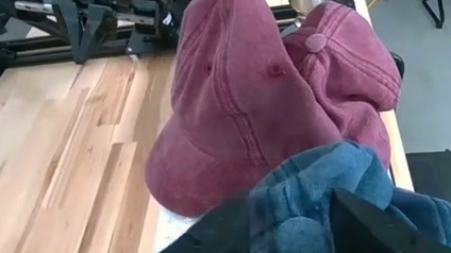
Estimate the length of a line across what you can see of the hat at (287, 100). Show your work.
True span ~ 16.8 cm
Opposite edges: (176, 73), (382, 124)
Span in pixels = sqrt((382 - 176)**2 + (124 - 73)**2) = 212 px
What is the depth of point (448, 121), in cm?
149.6
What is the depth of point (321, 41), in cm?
25.9
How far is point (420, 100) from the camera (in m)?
1.58
